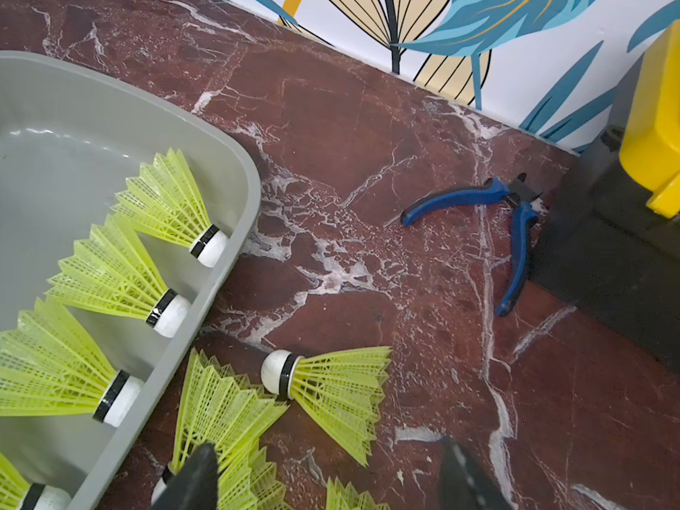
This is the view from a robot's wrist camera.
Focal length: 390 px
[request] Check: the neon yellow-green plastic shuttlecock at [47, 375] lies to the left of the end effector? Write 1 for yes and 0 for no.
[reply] 1
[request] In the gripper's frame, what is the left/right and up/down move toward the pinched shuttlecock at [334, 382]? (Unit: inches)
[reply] Shift 0.1 in right and 3.2 in down.
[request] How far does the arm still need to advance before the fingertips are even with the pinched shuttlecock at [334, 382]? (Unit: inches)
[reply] About 4.1 in, forward only.
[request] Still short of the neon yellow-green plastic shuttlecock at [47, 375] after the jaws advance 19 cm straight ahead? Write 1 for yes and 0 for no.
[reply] 0
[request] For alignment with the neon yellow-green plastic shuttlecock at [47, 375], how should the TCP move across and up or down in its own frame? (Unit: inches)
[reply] Move 5.8 in left and 2.5 in down.
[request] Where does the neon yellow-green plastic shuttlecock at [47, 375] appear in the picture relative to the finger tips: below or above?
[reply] The neon yellow-green plastic shuttlecock at [47, 375] appears above the finger tips in the picture.
